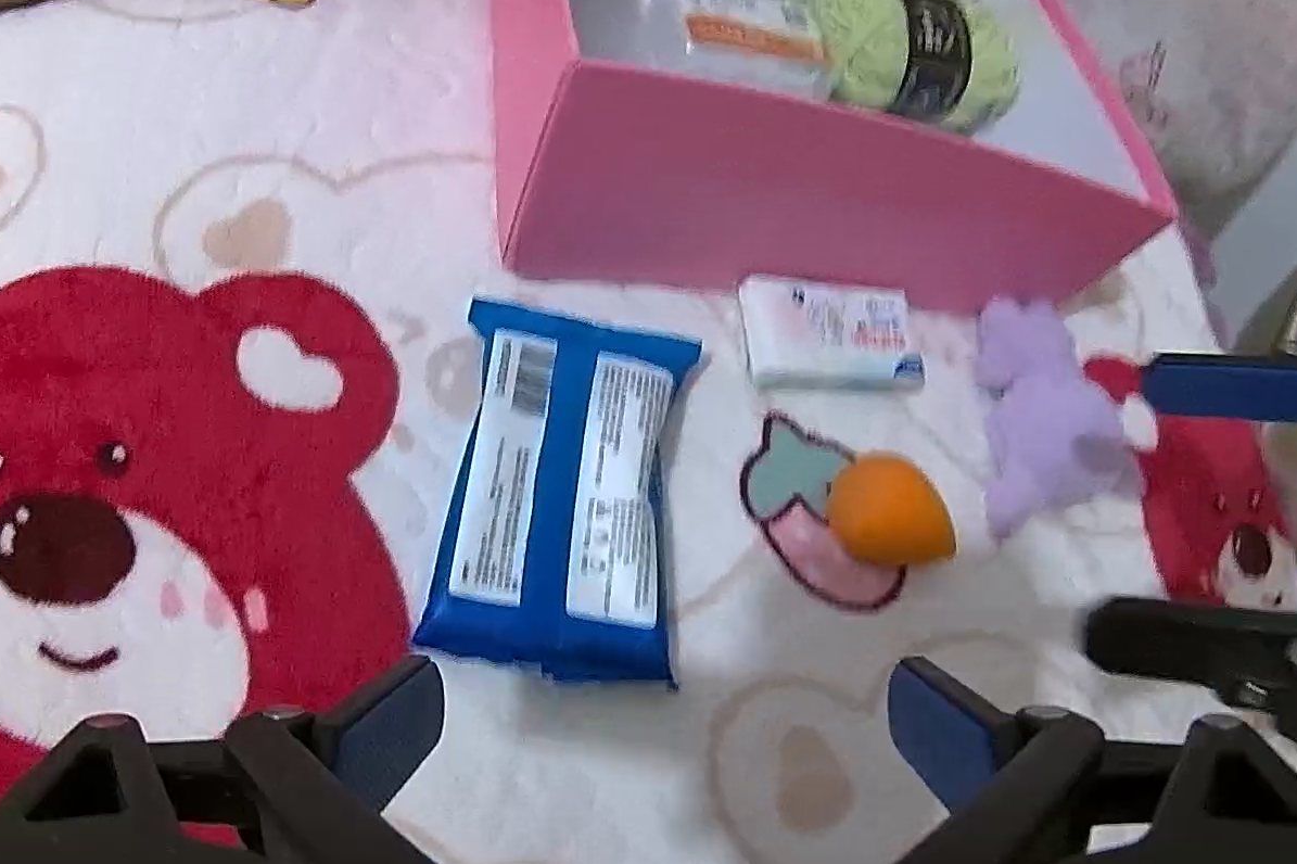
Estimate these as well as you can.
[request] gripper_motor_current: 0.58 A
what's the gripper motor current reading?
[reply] 0.58 A
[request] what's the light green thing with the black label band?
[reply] a ball of yarn
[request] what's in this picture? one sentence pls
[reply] A robot gripper's view of a few small items and an open box lying on a soft cartoon-print blanket.
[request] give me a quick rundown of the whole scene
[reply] Gripper jaws show along the bottom edge, with more dark gripper-like parts at the right, over a white blanket printed with cartoon faces. A packet, a small white pack, a rounded pointed object and a fuzzy toy are laid out on it. An open box at the top holds yarn and some clear packaging.
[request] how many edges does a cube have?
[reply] A cube has 12 edges.
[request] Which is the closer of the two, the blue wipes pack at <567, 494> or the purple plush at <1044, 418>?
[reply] blue wipes pack
